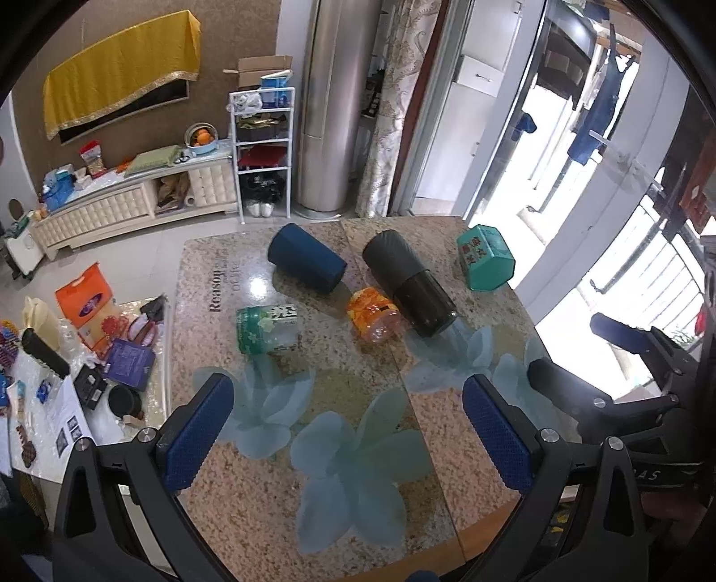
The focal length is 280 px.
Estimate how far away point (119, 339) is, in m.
0.561
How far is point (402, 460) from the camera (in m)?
0.306
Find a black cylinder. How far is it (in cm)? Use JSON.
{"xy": [398, 269], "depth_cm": 40.9}
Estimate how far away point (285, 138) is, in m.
1.273
